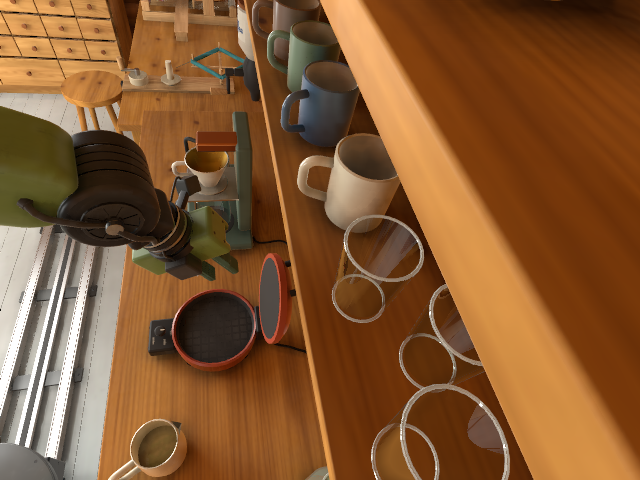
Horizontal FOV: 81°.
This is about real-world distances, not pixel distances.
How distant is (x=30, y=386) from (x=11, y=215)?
5.459ft

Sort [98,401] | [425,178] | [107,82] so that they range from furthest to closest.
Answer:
[107,82] > [98,401] > [425,178]

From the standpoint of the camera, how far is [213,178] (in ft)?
2.96

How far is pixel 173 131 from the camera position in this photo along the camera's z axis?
1332 mm

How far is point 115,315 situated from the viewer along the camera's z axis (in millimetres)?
1791

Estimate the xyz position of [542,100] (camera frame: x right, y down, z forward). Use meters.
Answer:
(0.061, -0.038, 0.102)

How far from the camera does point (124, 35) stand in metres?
2.61

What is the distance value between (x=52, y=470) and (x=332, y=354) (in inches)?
54.73

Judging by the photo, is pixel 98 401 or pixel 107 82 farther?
pixel 107 82

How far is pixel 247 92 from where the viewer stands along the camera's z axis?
6.029 feet

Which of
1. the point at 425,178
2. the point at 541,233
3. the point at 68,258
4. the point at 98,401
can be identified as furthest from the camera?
the point at 68,258

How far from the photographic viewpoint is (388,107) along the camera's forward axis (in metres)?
0.11

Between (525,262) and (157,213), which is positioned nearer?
(525,262)

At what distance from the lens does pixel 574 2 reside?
0.522 ft

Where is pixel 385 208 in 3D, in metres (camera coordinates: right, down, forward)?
(0.074, -0.036, 0.421)

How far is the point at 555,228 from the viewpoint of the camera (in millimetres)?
72

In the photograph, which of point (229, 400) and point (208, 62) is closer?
point (229, 400)

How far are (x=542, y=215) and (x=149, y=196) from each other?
1.146ft

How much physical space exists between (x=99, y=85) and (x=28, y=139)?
7.270 ft

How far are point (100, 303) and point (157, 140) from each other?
98.0cm

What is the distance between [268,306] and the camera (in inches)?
32.04

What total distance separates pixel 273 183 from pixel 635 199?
120.8 centimetres

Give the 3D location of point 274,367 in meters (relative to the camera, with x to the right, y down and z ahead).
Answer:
(-0.109, 0.304, 0.888)
